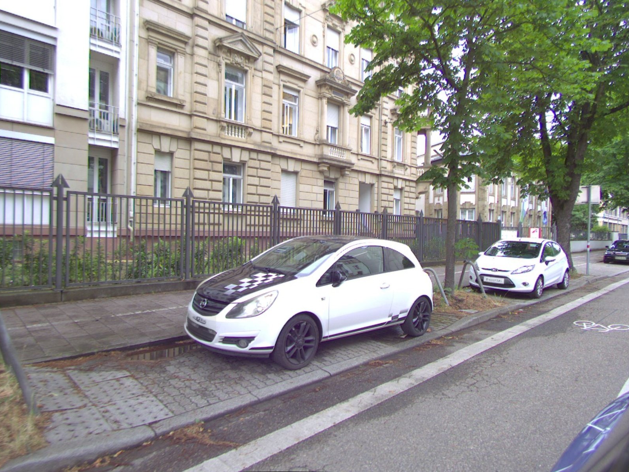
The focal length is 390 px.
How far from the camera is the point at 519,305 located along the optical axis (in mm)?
8773

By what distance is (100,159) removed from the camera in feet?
50.7

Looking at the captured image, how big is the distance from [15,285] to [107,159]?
6.81 meters

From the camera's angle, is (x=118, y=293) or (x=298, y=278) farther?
(x=118, y=293)

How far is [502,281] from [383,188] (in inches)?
554

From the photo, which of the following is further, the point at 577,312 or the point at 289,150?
the point at 289,150

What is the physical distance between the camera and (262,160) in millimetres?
17196

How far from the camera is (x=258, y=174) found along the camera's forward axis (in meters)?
17.0

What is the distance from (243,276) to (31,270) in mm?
4689

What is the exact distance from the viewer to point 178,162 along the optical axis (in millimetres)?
14462

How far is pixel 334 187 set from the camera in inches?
837

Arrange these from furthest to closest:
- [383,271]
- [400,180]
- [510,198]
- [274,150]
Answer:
[510,198], [400,180], [274,150], [383,271]

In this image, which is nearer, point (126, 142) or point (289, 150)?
point (126, 142)

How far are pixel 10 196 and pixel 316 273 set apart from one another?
11.0 metres

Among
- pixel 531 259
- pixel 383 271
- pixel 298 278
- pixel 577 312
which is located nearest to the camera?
pixel 298 278

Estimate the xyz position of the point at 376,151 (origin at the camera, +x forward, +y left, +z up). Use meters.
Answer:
(23.57, -3.66, 4.88)

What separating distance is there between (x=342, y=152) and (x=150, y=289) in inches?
582

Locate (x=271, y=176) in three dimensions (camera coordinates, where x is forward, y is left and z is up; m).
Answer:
(17.76, 1.99, 2.63)

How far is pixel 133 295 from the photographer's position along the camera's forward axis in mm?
7384

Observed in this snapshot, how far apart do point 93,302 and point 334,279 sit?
15.2ft

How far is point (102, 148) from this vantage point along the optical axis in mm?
13195

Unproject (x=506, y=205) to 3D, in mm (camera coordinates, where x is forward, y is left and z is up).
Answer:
(38460, -18153, 2801)

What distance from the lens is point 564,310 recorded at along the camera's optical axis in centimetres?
846
